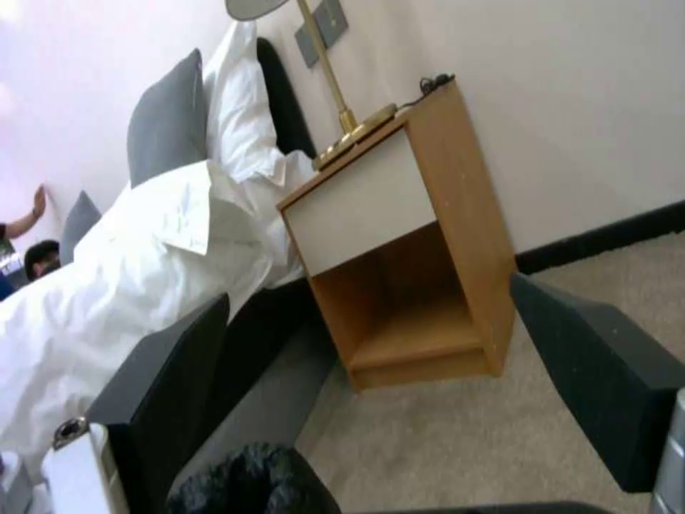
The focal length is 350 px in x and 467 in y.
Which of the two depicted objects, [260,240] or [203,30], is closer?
[260,240]

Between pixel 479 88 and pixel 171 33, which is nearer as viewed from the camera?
pixel 479 88

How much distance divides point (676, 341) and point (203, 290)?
2.675ft

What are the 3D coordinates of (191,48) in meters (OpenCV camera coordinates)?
(-0.531, -0.538, 1.230)

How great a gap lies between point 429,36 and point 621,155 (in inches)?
18.48

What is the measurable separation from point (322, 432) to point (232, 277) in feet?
1.245

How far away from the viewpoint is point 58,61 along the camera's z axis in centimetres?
166.0

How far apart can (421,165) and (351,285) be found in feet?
1.376

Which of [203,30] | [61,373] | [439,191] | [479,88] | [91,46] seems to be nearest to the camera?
[61,373]

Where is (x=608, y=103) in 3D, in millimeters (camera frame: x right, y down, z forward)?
(553, -233, 725)

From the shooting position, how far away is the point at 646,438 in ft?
0.245

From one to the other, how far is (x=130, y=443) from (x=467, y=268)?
682 millimetres

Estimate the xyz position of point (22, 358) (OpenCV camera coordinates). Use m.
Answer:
(-0.469, 0.115, 0.511)

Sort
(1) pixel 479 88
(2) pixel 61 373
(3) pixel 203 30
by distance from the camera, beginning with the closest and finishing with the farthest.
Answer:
(2) pixel 61 373, (1) pixel 479 88, (3) pixel 203 30

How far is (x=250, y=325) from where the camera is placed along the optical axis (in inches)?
33.36

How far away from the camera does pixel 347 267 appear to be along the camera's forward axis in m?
1.004

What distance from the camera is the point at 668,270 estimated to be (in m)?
0.664

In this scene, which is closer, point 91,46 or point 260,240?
point 260,240

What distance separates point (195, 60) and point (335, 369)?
2.624 ft

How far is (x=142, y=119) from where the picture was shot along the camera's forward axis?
1.011 m

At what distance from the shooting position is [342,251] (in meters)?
0.809

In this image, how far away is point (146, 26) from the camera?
4.273ft

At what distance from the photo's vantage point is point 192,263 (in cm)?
69.4
